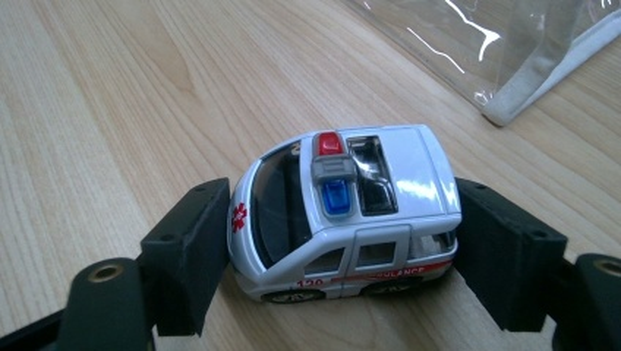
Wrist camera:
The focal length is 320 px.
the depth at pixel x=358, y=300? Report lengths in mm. Approx. 98 mm
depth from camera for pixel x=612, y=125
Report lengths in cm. Approx. 13.1 cm
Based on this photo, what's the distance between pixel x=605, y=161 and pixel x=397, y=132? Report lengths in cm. Approx. 10.1 cm
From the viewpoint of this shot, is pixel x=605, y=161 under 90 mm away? No
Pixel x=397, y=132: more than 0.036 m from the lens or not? Yes
